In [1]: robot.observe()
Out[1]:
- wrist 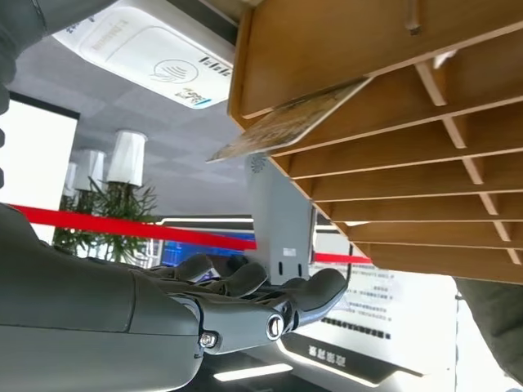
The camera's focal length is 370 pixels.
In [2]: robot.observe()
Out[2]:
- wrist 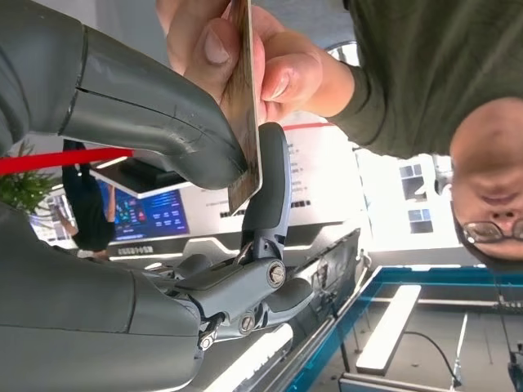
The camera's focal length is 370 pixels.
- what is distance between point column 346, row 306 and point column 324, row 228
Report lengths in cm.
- 251.3 cm.
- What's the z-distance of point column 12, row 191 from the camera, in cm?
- 287.4 cm.
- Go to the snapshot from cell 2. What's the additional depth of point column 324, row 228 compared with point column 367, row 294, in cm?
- 208.1 cm.
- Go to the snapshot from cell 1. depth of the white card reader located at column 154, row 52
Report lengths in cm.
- 22.4 cm.
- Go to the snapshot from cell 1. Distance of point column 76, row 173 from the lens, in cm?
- 382.5 cm.
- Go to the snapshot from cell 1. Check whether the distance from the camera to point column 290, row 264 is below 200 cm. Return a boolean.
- True
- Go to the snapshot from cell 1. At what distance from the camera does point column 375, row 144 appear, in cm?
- 19.9 cm.
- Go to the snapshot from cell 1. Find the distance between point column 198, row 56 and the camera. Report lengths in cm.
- 22.5 cm.
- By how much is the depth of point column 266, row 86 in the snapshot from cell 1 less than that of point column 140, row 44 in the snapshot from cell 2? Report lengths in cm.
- 121.8 cm.
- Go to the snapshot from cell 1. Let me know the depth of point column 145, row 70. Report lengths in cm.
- 24.7 cm.
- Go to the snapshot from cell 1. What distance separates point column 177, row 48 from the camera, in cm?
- 21.7 cm.
